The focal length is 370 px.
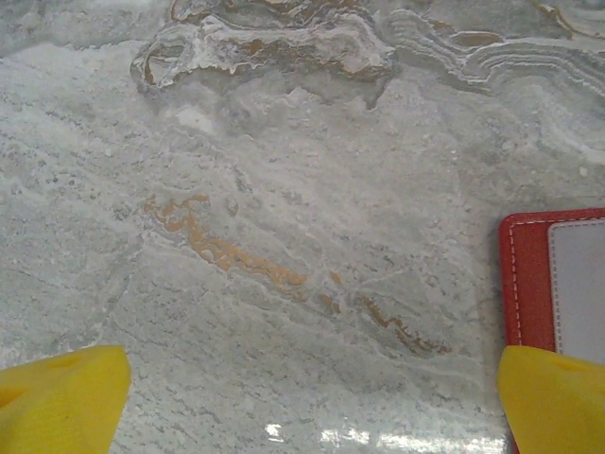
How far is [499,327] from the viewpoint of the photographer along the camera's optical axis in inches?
4.82

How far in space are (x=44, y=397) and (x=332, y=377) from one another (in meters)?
0.09

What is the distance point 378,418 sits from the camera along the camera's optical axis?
12.8cm

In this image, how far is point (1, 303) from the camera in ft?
0.52

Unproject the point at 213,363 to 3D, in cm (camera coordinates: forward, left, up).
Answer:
(14.0, 3.6, -5.2)

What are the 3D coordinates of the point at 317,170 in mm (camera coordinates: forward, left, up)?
(136, -4, 21)

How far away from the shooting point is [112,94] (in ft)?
0.51

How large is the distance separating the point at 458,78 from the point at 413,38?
0.86 inches

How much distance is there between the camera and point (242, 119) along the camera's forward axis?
143 mm

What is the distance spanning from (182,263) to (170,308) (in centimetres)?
1.8

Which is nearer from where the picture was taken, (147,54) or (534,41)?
(534,41)

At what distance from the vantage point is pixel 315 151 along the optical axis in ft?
0.45

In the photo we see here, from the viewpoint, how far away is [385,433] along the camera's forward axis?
0.13 m

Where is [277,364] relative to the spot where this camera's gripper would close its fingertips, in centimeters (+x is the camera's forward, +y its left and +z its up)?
(4.3, 1.2, -1.5)

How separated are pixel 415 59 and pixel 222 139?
7.7 cm

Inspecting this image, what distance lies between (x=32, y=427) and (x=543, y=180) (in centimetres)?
14.8

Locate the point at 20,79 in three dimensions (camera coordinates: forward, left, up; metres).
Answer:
(0.163, 0.128, 0.066)

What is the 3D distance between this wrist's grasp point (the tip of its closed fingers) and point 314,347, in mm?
42

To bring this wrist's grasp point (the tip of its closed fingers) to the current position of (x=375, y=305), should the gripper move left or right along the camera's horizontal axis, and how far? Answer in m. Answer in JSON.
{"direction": "right", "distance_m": 0.023}

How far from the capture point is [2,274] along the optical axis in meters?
0.16

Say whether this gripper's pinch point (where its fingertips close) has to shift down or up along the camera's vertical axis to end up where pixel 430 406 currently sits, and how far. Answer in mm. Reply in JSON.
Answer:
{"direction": "down", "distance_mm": 26}

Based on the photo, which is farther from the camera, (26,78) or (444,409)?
(26,78)

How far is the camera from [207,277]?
5.61 inches

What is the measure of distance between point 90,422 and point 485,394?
116mm

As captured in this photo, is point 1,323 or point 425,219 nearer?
point 425,219
